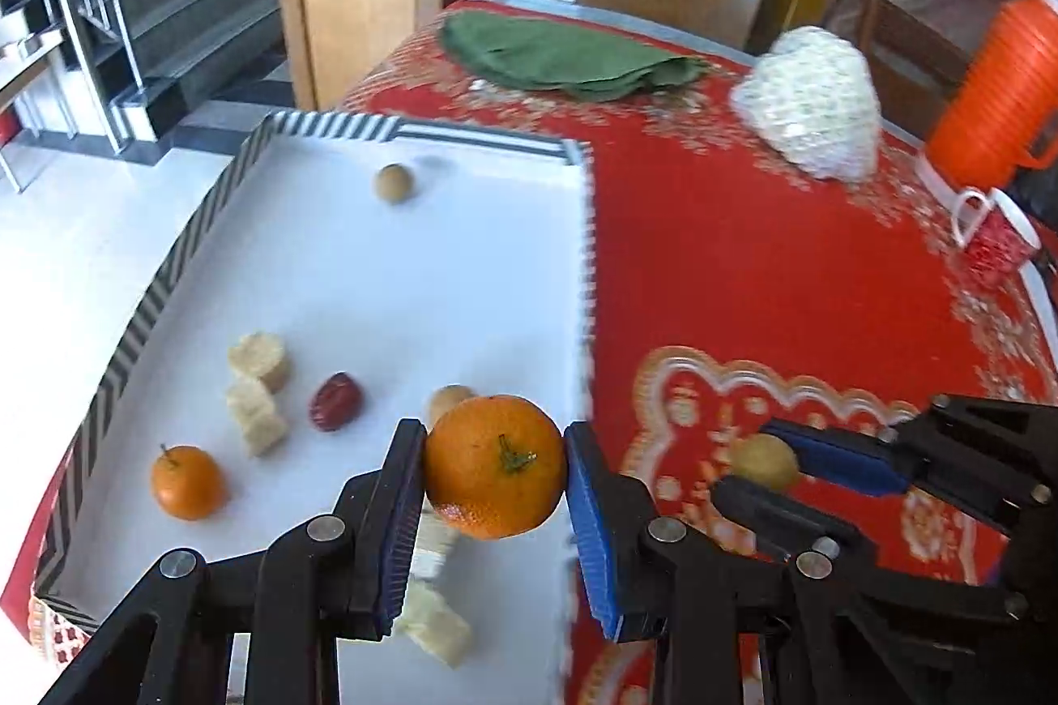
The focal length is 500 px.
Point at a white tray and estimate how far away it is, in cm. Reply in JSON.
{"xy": [305, 126], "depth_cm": 30.9}
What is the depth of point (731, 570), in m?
0.07
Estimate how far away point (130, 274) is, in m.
1.19
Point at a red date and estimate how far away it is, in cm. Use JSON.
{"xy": [335, 402], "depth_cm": 21.0}
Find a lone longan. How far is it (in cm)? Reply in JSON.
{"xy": [394, 183], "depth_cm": 29.2}
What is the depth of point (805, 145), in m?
0.36
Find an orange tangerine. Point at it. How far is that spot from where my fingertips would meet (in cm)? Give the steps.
Where the fingertips would meet: at (492, 449), depth ≈ 13.1 cm
Orange tangerine: at (496, 476), depth ≈ 10.1 cm
Ahead = object depth − fingertip depth = 10.1 − 13.1 = -3.0 cm
Right of the fingertips ≈ 0.1 cm
Down from the fingertips ≈ -0.2 cm
Straight-line distance = √(ahead² + right² + down²) = √((-3.0)² + 0.1² + (-0.2)²) = 3.0 cm
